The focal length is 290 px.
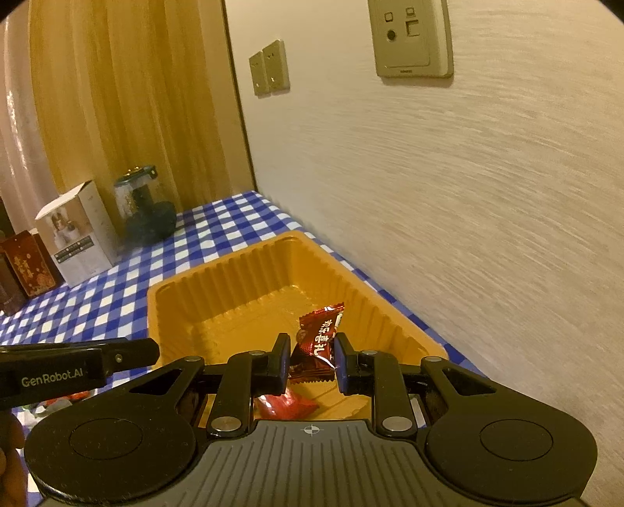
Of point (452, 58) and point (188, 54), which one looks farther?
point (188, 54)

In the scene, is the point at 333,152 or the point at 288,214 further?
the point at 288,214

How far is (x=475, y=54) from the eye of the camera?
5.22 inches

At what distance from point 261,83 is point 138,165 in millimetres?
353

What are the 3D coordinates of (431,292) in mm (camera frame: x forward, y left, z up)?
(280, -124, -23)

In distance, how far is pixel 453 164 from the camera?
19.9 cm

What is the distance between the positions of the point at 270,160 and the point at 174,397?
0.585 metres

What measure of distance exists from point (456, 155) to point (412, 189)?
65 millimetres

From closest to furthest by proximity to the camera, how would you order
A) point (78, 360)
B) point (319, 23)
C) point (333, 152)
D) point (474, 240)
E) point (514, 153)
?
1. point (78, 360)
2. point (514, 153)
3. point (474, 240)
4. point (319, 23)
5. point (333, 152)

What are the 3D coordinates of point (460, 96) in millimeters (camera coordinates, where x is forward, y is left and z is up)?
(164, -108, 124)

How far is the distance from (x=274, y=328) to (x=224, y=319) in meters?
0.071

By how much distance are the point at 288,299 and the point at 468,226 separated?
236 millimetres

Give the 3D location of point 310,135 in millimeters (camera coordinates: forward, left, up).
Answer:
(389, 0, 192)

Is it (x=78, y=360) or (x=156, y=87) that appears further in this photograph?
(x=156, y=87)

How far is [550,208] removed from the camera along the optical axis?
5.36 inches

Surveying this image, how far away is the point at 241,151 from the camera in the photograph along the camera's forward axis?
688 millimetres

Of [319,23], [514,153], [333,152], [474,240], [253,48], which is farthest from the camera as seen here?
[253,48]

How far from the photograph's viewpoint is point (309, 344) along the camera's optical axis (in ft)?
0.463

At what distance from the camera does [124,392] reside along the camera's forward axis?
0.197 ft

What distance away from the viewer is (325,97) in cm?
31.6

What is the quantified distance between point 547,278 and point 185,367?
216mm

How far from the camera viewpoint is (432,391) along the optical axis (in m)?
0.074

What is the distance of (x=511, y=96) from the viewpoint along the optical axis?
5.02 inches
